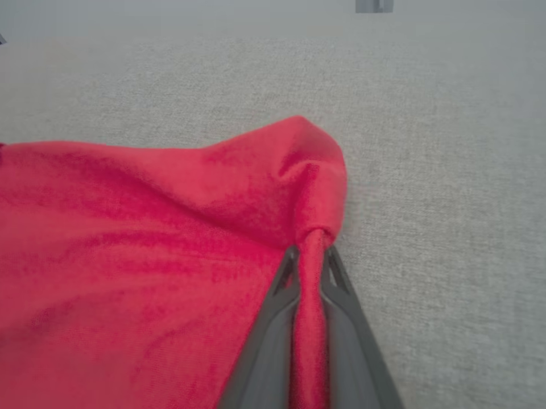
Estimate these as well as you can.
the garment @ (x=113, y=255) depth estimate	12.0 cm
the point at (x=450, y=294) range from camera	8.8 cm
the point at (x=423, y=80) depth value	17.0 cm
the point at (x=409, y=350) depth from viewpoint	8.1 cm
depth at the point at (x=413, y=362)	7.9 cm
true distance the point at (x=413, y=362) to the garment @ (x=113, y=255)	11.9 cm
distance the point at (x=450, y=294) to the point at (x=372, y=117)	10.4 cm
